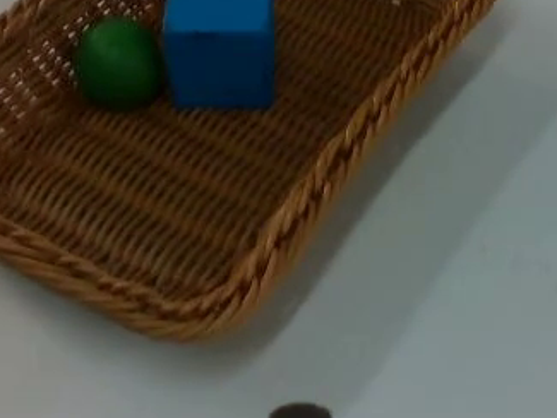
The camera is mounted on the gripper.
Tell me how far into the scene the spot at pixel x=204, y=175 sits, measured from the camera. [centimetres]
49.8
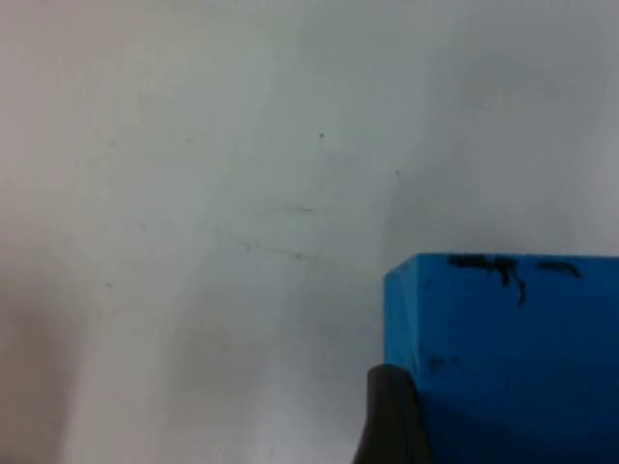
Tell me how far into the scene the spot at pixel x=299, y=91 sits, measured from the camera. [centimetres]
17.0
